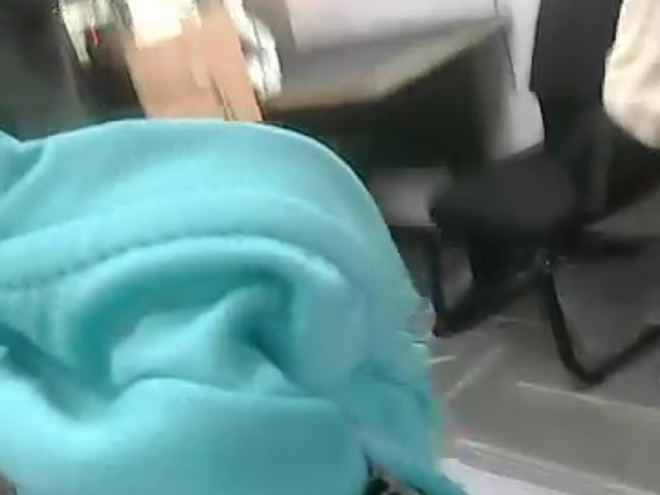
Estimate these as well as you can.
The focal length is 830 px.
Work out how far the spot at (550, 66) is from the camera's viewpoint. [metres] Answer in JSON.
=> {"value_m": 1.747}
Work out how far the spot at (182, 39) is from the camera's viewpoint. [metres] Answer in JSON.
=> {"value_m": 1.668}
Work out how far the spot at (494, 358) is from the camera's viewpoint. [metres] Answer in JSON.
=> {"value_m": 1.785}
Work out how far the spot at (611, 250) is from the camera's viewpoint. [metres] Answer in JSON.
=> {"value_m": 2.041}
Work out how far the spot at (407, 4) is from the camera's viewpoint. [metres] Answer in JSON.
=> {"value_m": 2.098}
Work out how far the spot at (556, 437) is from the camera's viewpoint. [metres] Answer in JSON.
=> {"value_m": 1.525}
